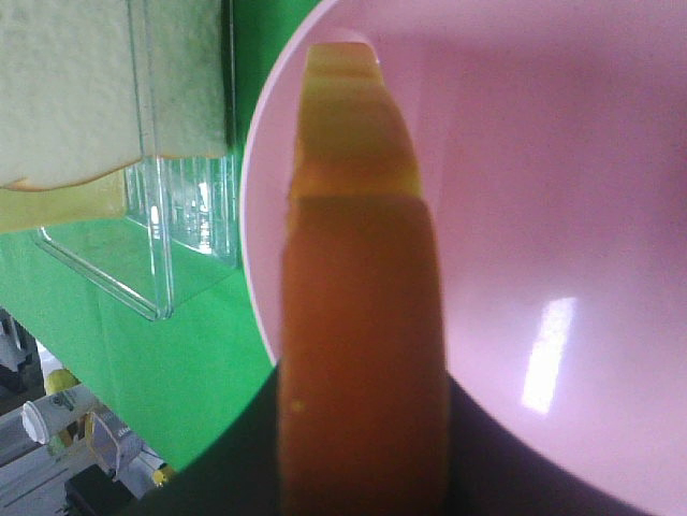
**Question:** In this image, which is closer: point (592, 42) or point (199, 317)?
**Answer:** Point (592, 42)

**Question:** I need the actual distance from point (26, 449) to point (592, 42), not the on-screen one. Measure in centimeters.
**Answer:** 141.3 cm

**Question:** distance from point (219, 364) to point (199, 317)? Measure in centimeters.
**Answer:** 3.1 cm

**Question:** Compute the norm of the vector from point (455, 327) to point (578, 267). Measure in centimeters.
**Answer:** 5.1 cm

**Question:** How much further from the camera does point (219, 364) appear to be than point (578, 267)? Measure in centimeters.
**Answer:** 16.0 cm

